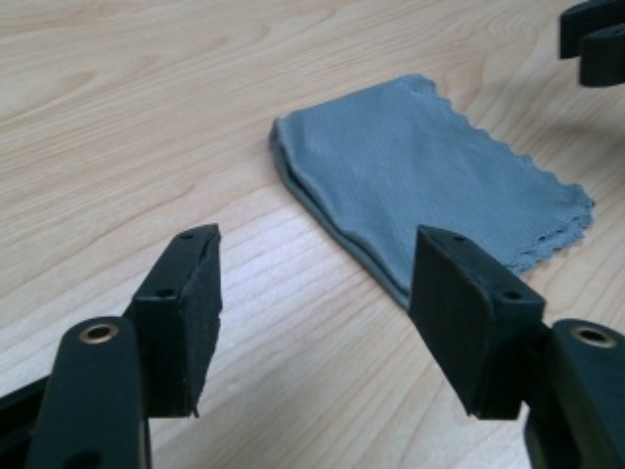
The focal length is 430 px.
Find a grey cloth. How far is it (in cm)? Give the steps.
Location: (389, 167)
Edge pixels: (344, 97), (516, 273)
Apparent size = √((516 - 344)² + (273 - 97)²) = 246 px
Physical size ≈ 12.1 cm
Depth = focal length × physical size / apparent size = 430 × 12.1 / 246 = 21.2 cm
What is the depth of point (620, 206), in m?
0.215
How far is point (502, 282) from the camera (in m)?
0.073
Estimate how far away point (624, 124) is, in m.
0.269
